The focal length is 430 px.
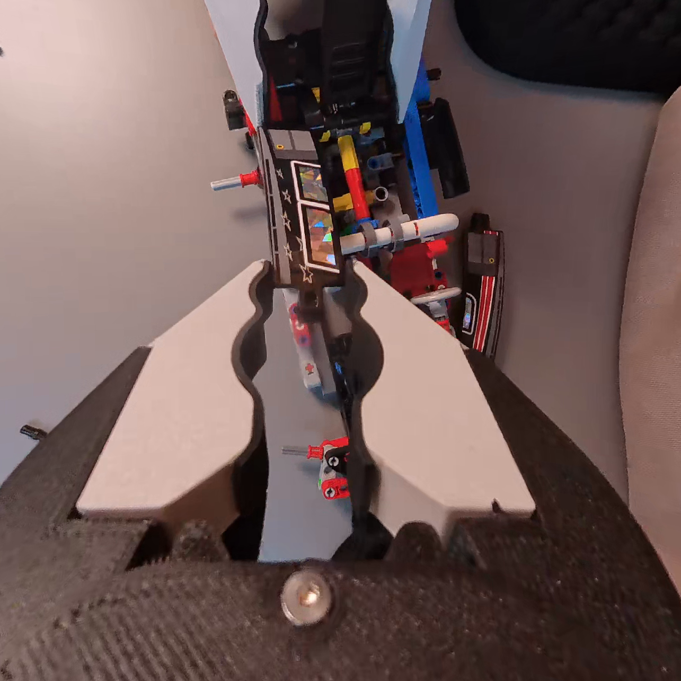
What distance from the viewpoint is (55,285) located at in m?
0.216

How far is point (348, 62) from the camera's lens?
0.533 ft

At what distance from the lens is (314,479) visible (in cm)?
25.4

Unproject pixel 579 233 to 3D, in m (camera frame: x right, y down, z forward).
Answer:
(0.147, -0.068, 0.271)

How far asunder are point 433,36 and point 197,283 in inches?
7.88

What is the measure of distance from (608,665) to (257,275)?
0.330 ft

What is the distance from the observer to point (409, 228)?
0.186m

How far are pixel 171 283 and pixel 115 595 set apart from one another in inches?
7.84

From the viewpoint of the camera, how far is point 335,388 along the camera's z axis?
21.6 centimetres

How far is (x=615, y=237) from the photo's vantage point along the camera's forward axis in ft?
0.904

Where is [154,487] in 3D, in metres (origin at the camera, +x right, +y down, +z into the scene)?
(-0.029, 0.022, 0.067)

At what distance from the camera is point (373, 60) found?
0.165m

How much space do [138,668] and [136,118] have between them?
247 millimetres

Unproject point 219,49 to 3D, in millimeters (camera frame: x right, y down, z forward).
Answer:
(-67, -162, 219)

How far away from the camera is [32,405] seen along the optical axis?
8.66 inches

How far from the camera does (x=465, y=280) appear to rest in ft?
0.805

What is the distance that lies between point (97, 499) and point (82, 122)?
22.7 centimetres
